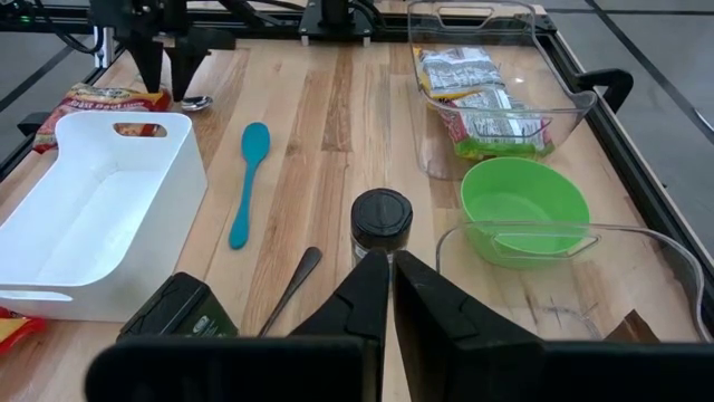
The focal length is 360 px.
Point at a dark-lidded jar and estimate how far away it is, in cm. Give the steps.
Location: (380, 207)
Opposite edges: (351, 226), (409, 226)
Size in the image = 409 − 351 = 58 px
Real size ≈ 4.0 cm
Distance from the camera = focal length × real size ÷ size in the image = 360 × 4.0 ÷ 58 = 24.8 cm
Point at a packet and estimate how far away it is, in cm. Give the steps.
Location: (457, 70)
Opposite edges: (419, 74), (498, 72)
Size in the image = √((498 − 419)² + (74 − 72)²) = 79 px
Real size ≈ 10.9 cm
Distance from the camera = focal length × real size ÷ size in the image = 360 × 10.9 ÷ 79 = 49.7 cm
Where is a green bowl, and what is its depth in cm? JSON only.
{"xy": [514, 190], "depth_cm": 39.6}
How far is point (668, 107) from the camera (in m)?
2.071
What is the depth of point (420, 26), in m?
0.663
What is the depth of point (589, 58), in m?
2.421
